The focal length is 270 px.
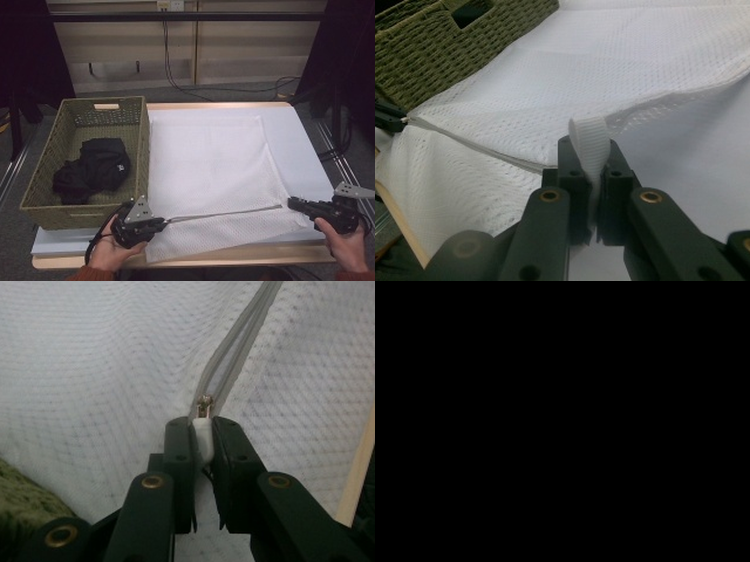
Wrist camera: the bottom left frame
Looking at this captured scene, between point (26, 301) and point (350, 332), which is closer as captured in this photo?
point (350, 332)

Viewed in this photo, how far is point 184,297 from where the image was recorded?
18.9cm

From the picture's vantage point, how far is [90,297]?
20.4cm

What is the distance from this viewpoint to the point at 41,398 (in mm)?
156

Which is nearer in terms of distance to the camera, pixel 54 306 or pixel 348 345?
pixel 348 345

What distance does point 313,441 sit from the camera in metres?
0.119

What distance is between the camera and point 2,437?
0.132m

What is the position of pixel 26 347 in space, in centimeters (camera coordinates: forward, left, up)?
(17.6, 11.0, 5.0)

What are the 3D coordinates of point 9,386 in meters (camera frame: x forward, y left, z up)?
(0.161, 0.112, 0.022)

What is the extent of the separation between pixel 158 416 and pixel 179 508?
2.58 inches

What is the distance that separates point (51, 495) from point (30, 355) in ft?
0.363

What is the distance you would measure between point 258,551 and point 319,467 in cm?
5.6

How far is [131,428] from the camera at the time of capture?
131 millimetres

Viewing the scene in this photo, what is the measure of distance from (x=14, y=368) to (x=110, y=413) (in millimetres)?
85

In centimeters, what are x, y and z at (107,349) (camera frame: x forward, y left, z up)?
(17.3, 5.2, 4.8)

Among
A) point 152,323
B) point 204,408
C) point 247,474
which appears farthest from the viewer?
point 152,323

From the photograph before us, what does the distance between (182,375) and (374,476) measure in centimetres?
20.2

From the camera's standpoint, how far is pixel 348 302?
5.53 inches

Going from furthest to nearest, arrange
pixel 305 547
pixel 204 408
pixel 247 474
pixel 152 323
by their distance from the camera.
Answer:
pixel 152 323 → pixel 204 408 → pixel 247 474 → pixel 305 547

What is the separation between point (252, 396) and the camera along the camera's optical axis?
123mm

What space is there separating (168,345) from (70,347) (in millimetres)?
68

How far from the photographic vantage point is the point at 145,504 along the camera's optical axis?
6.3 cm

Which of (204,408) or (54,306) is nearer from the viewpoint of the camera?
(204,408)
